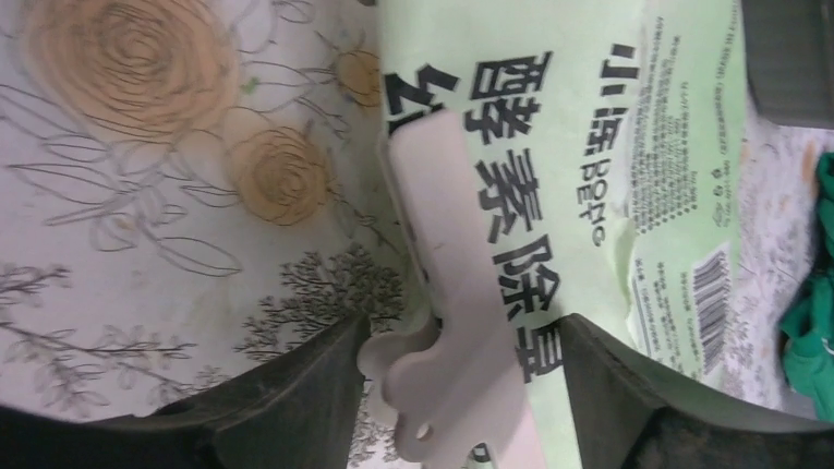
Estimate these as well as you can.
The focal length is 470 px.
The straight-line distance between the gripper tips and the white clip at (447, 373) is 24 mm.
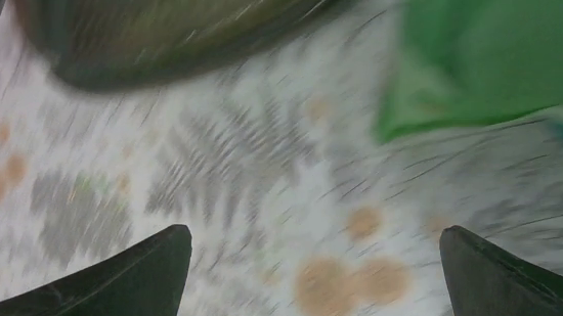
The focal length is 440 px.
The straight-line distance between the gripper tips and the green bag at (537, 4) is 140 mm.
